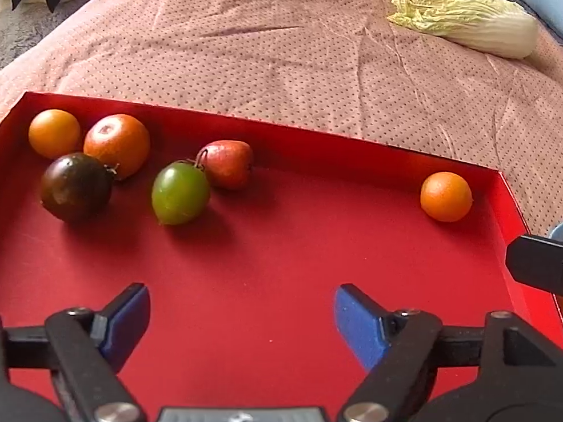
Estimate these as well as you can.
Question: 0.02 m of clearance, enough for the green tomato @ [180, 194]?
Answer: no

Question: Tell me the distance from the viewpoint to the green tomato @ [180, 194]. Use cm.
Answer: 21.8 cm

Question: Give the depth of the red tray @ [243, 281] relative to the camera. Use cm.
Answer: 21.6 cm

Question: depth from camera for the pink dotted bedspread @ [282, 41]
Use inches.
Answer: 15.4 in

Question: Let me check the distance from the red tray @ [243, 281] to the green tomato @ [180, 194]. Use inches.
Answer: 2.2 in

